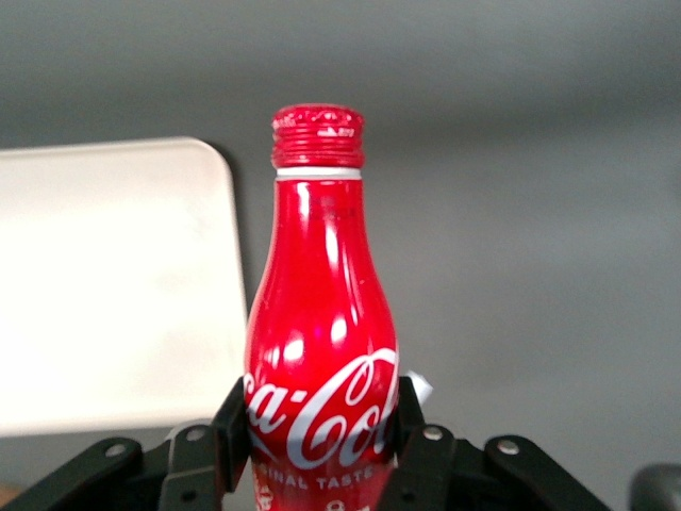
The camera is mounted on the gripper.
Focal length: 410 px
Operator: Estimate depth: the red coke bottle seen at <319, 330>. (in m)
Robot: The red coke bottle seen at <319, 330> sits about 0.112 metres away.
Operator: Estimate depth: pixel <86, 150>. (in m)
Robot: Pixel <86, 150> sits about 0.358 metres away.
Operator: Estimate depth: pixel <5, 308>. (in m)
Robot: Pixel <5, 308> sits about 0.383 metres away.
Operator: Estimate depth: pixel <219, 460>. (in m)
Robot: Pixel <219, 460> sits about 0.106 metres away.
